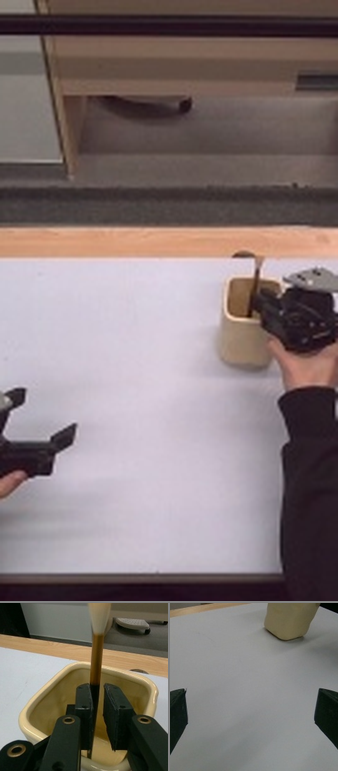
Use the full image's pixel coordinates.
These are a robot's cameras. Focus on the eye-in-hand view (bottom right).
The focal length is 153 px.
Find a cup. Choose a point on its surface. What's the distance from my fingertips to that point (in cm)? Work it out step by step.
Where the fingertips would meet: at (248, 697), depth ≈ 11.4 cm
Cup: at (287, 620), depth ≈ 29.3 cm
Ahead = object depth - fingertip depth = 29.3 - 11.4 = 17.9 cm
Right of the fingertips ≈ 9.2 cm
Down from the fingertips ≈ -13.6 cm
Total distance = √(ahead² + right² + down²) = √(17.9² + 9.2² + (-13.6)²) = 24.3 cm
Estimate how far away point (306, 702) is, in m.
0.218
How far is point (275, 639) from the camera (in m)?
0.333
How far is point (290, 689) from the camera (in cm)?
23.4
